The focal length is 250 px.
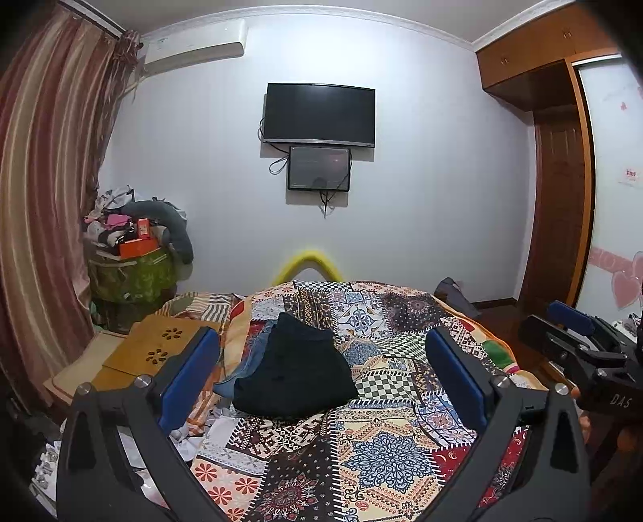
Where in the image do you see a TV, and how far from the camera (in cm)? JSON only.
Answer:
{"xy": [319, 115], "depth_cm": 138.3}

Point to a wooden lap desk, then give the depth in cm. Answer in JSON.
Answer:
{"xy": [160, 349], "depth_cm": 61.7}

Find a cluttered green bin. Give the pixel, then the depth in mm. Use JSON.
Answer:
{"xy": [133, 272], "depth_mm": 1138}

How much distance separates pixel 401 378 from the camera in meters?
0.510

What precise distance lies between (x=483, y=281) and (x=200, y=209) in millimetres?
2405

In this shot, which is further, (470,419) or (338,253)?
(338,253)

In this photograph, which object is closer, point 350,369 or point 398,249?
point 350,369

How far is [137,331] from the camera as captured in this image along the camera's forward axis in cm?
67.1

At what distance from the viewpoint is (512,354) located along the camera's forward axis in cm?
53.7

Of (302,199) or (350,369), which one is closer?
(350,369)

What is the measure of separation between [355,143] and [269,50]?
0.968 m

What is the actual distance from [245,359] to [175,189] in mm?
1421

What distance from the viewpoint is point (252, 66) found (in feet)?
4.218

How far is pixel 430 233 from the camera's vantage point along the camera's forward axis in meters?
1.728

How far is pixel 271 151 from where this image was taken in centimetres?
148.0

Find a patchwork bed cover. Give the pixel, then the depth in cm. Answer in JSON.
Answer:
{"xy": [394, 441], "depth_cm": 30.0}

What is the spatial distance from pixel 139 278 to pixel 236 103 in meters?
1.285

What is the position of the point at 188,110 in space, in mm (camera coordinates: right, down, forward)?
(-942, -1046, 1324)

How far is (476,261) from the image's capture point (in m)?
1.840

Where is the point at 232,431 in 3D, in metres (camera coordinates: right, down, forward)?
(-0.178, 0.341, 0.378)

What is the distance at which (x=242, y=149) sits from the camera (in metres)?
1.456
